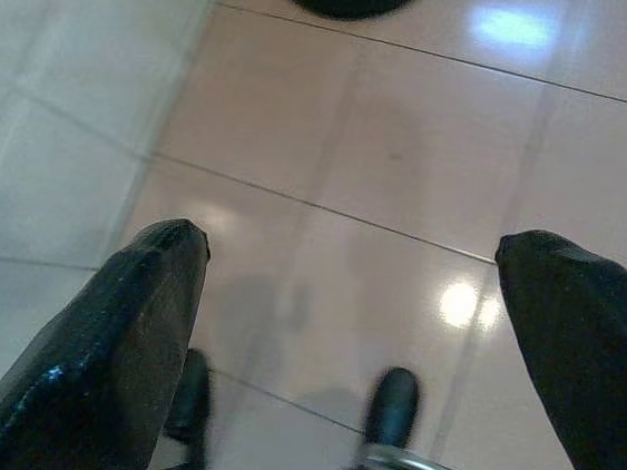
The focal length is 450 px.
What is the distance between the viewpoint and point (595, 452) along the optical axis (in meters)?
0.07

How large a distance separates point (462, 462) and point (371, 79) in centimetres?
56.8

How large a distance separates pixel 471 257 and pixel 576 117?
10.01 inches

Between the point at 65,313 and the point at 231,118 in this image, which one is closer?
the point at 65,313

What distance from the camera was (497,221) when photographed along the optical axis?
0.64m

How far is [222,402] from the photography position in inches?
26.07

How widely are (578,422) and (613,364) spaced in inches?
0.58

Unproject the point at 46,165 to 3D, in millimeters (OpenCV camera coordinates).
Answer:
(-349, -91, 586)

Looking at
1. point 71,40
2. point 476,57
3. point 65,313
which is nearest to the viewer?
point 65,313

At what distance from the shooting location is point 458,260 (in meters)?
0.64

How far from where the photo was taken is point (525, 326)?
0.09 m

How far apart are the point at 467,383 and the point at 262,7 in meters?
0.69

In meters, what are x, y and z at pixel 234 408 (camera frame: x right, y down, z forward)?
(-0.114, 0.250, 0.657)

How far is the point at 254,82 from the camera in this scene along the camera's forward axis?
0.76 metres

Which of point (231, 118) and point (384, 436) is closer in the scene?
point (384, 436)

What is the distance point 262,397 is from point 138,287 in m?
0.63

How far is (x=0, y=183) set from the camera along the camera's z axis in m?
0.53

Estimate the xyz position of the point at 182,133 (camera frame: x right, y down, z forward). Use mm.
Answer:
(-218, -169, 746)

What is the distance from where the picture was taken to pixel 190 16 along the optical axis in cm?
78.1

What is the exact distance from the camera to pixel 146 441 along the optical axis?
2.85 inches

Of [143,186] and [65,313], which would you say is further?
[143,186]

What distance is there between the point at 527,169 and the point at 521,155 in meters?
0.02

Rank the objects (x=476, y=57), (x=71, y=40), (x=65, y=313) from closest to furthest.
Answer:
(x=65, y=313)
(x=71, y=40)
(x=476, y=57)
